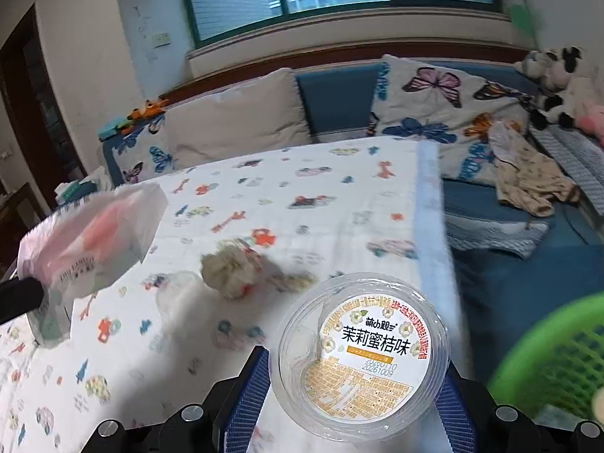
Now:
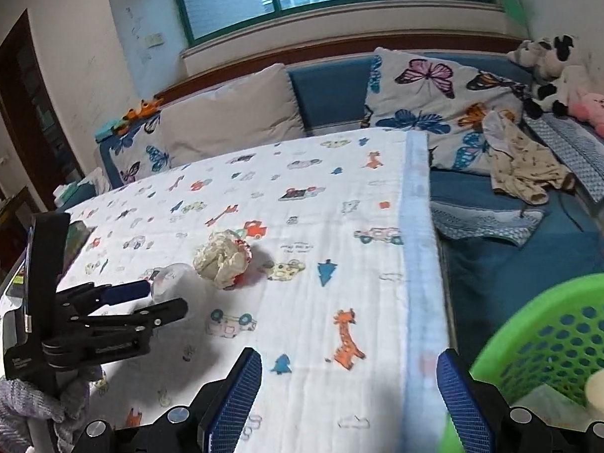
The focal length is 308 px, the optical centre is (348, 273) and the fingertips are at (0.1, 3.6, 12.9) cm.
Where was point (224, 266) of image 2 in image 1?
[233, 276]
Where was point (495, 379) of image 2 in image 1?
[510, 398]
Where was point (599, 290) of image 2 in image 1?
out of view
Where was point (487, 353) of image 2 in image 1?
[503, 372]
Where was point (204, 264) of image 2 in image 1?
[211, 273]
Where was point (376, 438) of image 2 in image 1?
out of view
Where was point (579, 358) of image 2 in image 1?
[588, 374]
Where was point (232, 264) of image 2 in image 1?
[241, 274]
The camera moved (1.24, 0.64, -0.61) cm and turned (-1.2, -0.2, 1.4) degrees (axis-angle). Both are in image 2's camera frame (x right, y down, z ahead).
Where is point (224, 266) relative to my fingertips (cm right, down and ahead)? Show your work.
Same point in image 1: (233, 276)
Lens distortion: too large to triangulate
Estimated depth ≈ 25.5 cm
Right of the camera ≈ -10.9 cm
Down from the camera ≈ -0.6 cm
Offset = (right, down, depth) - fingertips = (-10.9, -0.6, 25.5) - (0.1, 3.6, 12.9) = (-11.0, -4.2, 12.6) cm
Is that point where the fingertips would close? no
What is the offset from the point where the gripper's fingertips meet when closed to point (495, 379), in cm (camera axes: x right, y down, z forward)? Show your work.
Same point in image 1: (510, 398)
Lens distortion: too large to triangulate
Estimated depth ≈ 17.1 cm
Right of the camera ≈ 9.3 cm
Down from the camera ≈ 6.7 cm
Offset = (right, down, depth) - fingertips = (9.3, 6.7, 17.1) - (0.1, 3.6, 12.9) = (9.2, 3.1, 4.2) cm
Is that point where the fingertips would close? no
